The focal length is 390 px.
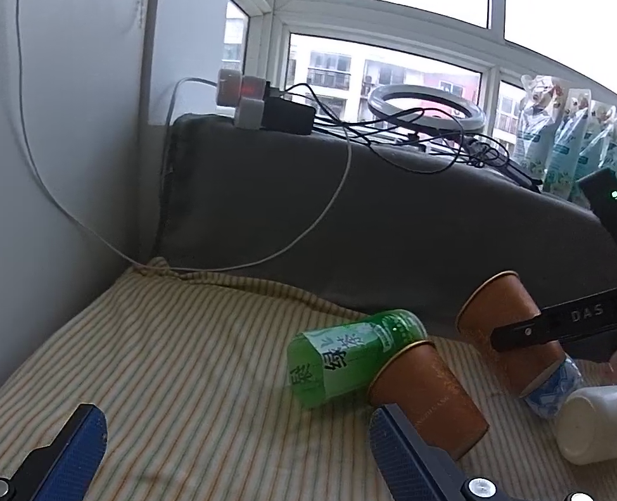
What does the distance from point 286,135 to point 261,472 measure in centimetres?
38.2

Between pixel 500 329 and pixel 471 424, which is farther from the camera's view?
pixel 500 329

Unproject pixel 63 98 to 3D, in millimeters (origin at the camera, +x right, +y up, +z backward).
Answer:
(-239, 166, -320)

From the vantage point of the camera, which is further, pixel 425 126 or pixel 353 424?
pixel 425 126

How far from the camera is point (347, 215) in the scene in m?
0.48

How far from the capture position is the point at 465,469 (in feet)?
0.84

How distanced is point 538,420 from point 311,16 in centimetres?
119.0

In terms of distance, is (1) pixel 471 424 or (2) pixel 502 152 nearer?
(1) pixel 471 424

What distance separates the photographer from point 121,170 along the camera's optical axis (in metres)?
0.47

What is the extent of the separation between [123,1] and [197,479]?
0.51 metres

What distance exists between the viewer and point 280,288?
1.583 feet

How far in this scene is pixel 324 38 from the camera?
3.771ft

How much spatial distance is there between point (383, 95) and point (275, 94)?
38.5 cm

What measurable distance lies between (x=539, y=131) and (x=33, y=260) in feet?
2.56

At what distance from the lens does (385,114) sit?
72.5 centimetres

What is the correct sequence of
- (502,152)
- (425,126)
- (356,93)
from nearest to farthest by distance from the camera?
(502,152) → (425,126) → (356,93)

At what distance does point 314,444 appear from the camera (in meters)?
0.26

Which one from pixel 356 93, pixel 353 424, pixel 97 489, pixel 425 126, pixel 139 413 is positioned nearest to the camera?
pixel 97 489

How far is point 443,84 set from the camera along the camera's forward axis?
1.17m

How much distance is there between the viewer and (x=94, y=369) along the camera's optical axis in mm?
282

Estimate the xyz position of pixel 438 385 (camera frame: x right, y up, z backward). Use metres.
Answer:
(0.097, -0.094, -0.262)

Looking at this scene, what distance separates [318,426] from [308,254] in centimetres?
25.0

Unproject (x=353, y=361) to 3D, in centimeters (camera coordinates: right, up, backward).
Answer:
(3.6, -8.5, -29.2)
